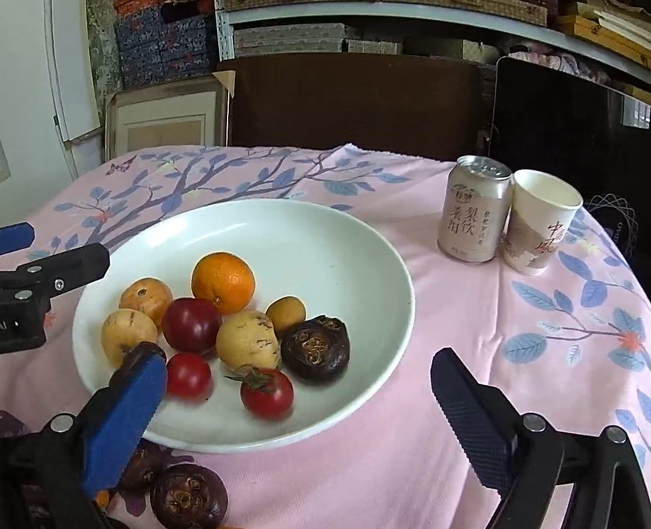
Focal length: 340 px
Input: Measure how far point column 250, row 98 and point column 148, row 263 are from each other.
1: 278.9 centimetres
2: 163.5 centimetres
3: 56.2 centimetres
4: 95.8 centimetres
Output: 4
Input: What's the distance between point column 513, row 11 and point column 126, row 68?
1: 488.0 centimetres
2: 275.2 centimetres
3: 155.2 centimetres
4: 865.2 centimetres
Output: 3
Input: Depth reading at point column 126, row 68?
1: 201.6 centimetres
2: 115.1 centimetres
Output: 2
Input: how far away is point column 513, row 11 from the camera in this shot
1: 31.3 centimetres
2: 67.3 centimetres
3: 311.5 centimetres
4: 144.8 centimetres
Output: 2
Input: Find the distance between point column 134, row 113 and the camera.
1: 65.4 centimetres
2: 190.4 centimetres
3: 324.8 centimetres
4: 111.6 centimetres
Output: 4
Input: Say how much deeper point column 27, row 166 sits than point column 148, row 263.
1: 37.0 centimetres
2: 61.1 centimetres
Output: 2
